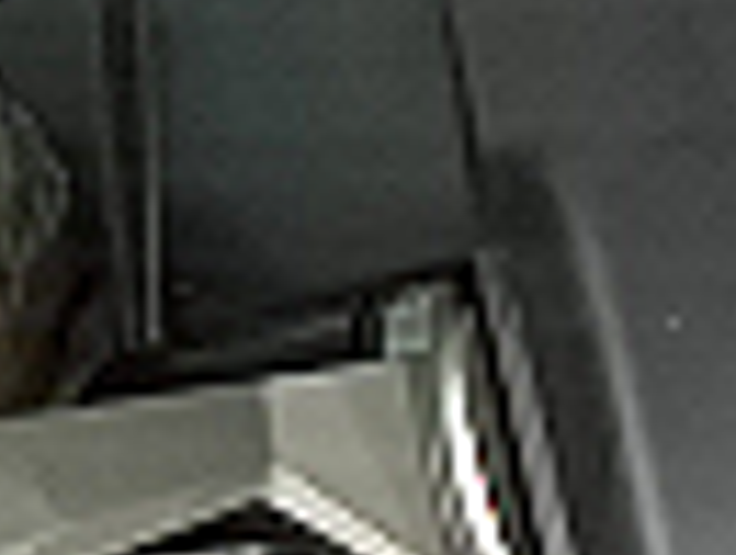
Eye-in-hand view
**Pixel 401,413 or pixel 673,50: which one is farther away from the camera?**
pixel 673,50

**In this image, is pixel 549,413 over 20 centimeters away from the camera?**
yes

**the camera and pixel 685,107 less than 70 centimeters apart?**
yes

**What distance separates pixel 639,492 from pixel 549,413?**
4.3 centimeters

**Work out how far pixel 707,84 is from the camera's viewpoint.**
41.7 centimeters

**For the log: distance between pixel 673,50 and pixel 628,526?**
18.8 centimeters

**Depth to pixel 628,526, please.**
39.4 centimeters

